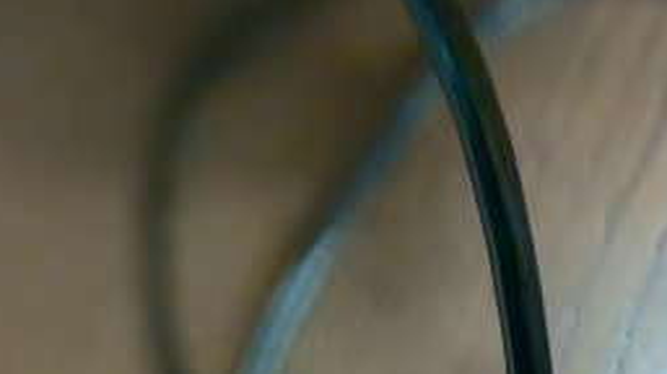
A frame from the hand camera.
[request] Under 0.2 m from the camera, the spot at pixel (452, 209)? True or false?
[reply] True
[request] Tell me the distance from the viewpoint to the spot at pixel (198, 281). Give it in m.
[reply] 0.16
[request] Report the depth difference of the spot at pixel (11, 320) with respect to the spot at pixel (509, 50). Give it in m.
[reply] 0.03
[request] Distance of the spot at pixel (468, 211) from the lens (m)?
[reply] 0.15
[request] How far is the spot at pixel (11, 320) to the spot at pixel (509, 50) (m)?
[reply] 0.11
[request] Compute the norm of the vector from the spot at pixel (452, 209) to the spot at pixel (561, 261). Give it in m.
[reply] 0.02
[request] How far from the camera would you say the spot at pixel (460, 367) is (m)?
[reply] 0.15
